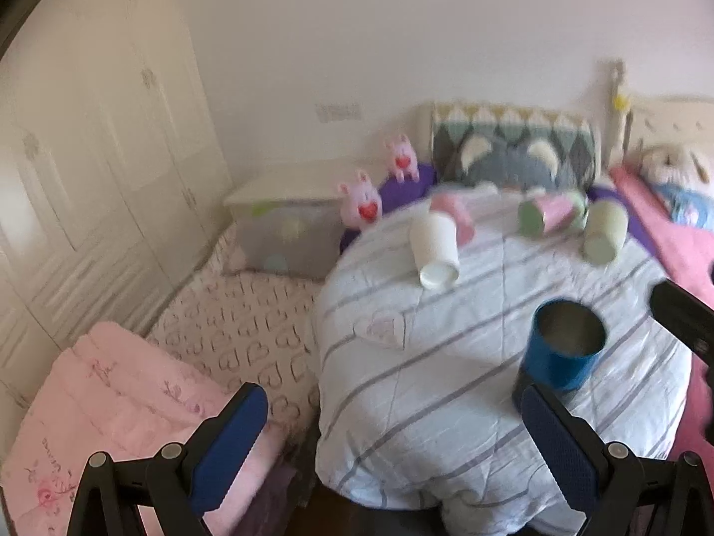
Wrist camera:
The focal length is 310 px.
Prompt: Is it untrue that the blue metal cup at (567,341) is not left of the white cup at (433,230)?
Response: no

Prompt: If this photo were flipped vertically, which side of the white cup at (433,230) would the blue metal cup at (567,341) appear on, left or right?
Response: right

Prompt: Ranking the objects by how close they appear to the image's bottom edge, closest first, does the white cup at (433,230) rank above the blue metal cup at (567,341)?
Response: no

